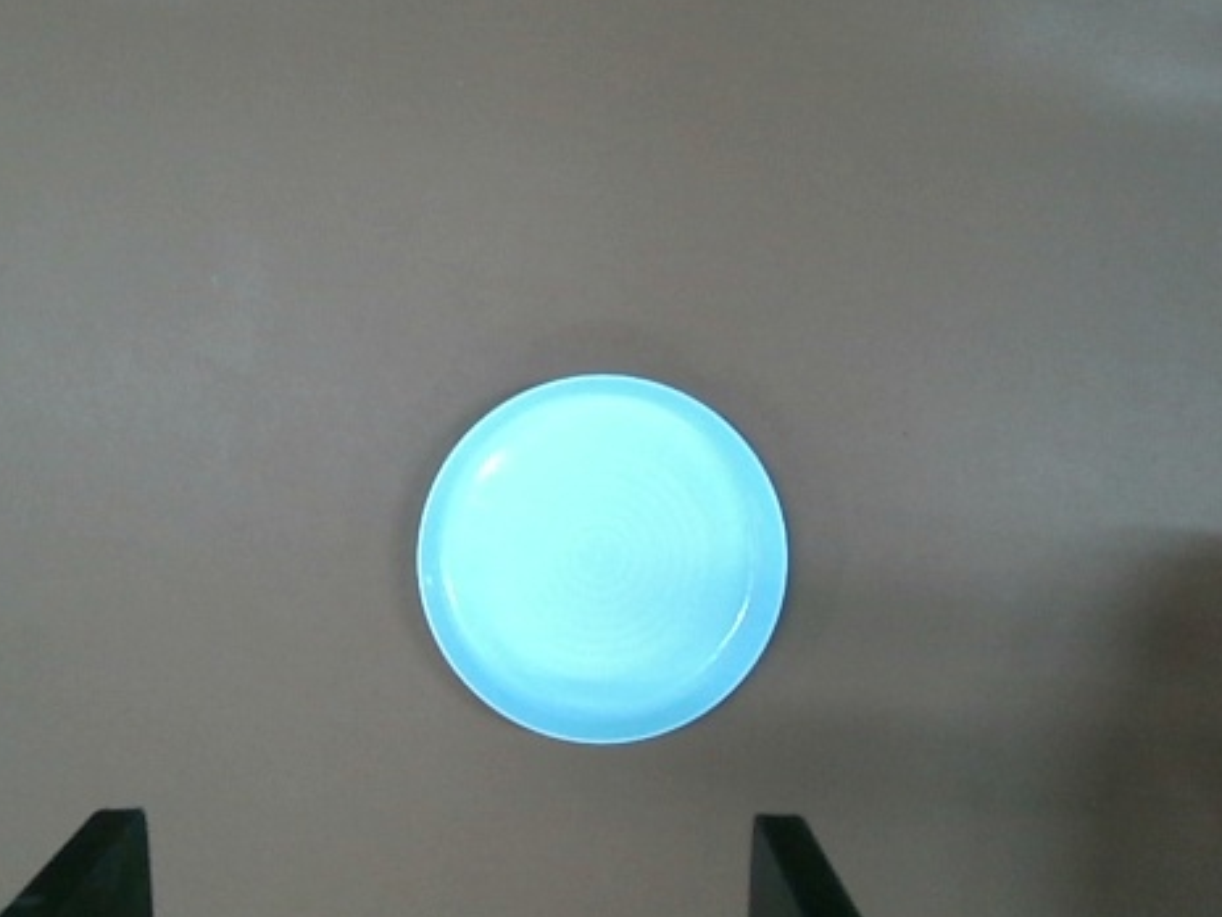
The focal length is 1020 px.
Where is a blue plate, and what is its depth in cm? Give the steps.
Location: (601, 538)
Opposite edges: (420, 559), (786, 559)
Size in the image = 786 - 420 = 366 px
Actual size ≈ 18.4 cm
Depth = focal length × actual size / size in the image = 1020 × 18.4 / 366 = 51.3 cm
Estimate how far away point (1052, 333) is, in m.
0.53
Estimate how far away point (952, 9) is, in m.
0.53
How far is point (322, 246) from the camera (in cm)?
53.7
